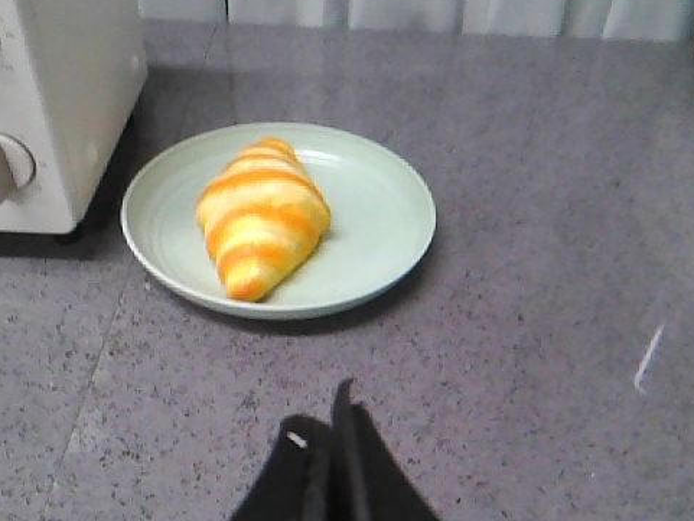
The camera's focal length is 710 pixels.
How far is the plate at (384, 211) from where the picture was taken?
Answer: 47.9cm
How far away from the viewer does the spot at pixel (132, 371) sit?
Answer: 37.4cm
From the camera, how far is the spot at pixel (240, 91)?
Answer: 61.8cm
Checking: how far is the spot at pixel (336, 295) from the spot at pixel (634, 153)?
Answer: 29.5cm
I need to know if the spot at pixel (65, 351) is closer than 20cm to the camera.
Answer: no
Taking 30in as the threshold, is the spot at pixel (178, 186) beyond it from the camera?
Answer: no
